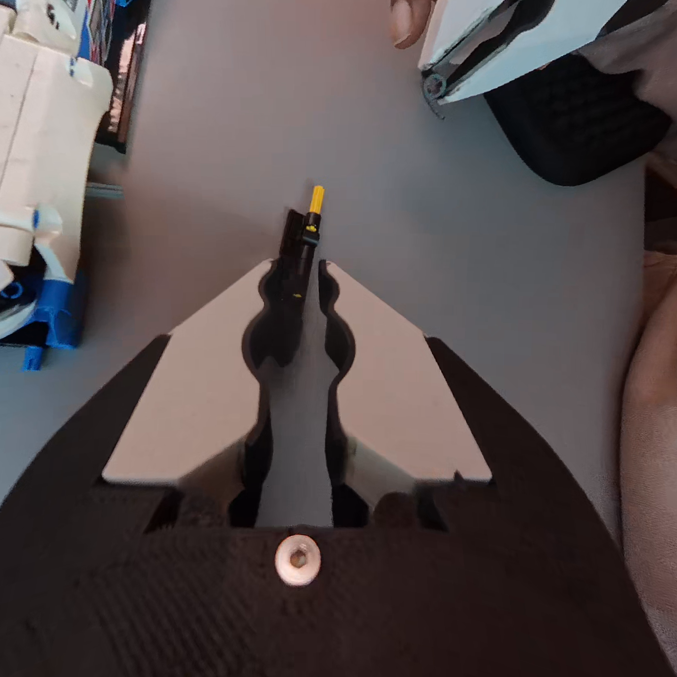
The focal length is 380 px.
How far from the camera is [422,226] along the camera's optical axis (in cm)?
20.4

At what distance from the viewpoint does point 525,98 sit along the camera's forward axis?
237mm

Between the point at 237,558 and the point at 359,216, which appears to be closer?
the point at 237,558

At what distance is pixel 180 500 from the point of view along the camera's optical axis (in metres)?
0.063

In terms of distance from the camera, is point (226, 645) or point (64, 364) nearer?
point (226, 645)

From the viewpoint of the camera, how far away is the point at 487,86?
0.424 ft

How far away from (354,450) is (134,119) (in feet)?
0.521

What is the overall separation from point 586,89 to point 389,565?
0.333 meters

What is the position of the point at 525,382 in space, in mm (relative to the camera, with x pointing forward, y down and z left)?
(219, 21, -98)

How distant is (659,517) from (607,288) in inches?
5.21

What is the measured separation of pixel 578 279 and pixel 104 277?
0.268 m

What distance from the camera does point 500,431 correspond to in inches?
3.07

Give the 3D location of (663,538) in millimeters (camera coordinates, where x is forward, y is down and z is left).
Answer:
(212, 94, -154)

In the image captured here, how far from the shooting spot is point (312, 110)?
18.4 centimetres

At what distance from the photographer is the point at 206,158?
0.154 m

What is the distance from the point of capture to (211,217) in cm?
15.2

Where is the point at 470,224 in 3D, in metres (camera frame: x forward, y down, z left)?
(0.221, -0.067, -0.074)

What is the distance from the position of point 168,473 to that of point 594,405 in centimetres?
24.7

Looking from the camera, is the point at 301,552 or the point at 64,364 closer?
the point at 301,552

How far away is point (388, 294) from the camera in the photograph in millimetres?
188

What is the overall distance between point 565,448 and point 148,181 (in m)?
0.244

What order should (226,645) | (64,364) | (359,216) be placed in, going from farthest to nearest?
(359,216) → (64,364) → (226,645)

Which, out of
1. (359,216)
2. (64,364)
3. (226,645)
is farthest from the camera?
(359,216)
